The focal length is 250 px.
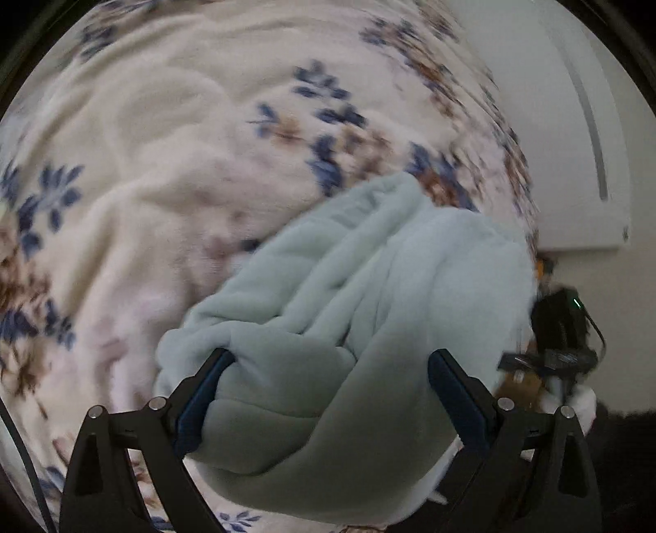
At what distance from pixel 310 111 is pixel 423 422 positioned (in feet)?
0.778

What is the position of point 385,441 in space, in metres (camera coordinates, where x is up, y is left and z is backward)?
(-0.071, -0.024, -0.090)

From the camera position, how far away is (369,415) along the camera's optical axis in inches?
3.68

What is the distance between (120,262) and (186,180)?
0.229 feet

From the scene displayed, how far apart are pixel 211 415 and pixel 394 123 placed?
0.303m

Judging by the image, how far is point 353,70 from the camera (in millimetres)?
203

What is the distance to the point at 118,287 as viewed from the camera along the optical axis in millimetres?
119

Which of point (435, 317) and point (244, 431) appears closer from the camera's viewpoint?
point (244, 431)

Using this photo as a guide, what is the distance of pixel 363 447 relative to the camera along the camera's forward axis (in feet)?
0.287

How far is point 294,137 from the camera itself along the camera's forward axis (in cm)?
17.9

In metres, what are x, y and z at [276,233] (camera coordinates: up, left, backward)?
(0.032, 0.039, -0.180)

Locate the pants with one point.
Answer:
(369, 295)

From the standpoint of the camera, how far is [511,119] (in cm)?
49.7

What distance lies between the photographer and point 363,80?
0.211m

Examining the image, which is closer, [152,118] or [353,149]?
[152,118]

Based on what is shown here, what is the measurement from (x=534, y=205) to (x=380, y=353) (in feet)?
2.738

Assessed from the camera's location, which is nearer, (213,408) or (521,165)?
(213,408)

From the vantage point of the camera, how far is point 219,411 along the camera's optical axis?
0.081m
